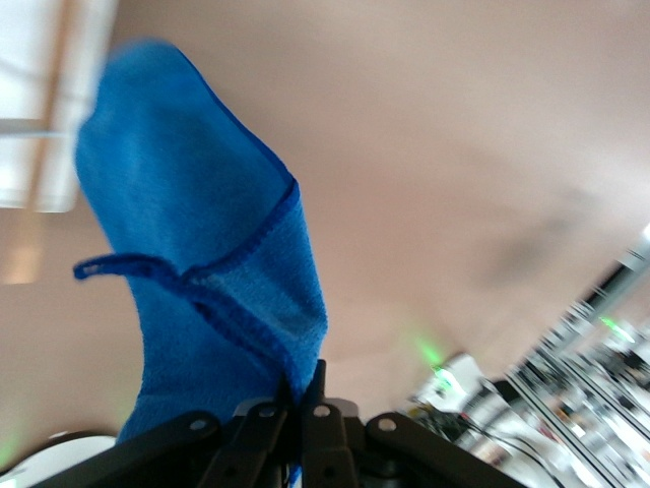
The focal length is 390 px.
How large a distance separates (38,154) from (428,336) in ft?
2.929

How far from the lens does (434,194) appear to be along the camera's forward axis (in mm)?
637

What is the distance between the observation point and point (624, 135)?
85.6 centimetres

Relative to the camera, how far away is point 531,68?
1.856 feet

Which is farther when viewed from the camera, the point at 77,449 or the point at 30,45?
the point at 77,449

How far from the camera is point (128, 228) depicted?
21.3 cm

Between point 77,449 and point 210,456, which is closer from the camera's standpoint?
point 210,456

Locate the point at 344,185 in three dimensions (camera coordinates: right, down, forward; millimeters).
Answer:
(22, -83, 524)

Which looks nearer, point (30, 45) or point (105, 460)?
point (105, 460)

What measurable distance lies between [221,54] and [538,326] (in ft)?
5.114

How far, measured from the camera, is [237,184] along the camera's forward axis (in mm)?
192

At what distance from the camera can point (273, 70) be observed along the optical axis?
0.379 metres

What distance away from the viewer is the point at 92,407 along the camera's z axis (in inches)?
21.42

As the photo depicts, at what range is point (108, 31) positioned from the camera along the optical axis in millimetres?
295

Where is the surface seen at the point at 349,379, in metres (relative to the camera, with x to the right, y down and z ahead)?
(0.051, 0.309, 0.925)

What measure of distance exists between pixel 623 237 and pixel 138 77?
1577 mm

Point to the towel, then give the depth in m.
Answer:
[202, 265], 0.158 m

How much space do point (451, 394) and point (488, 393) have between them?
0.351 ft
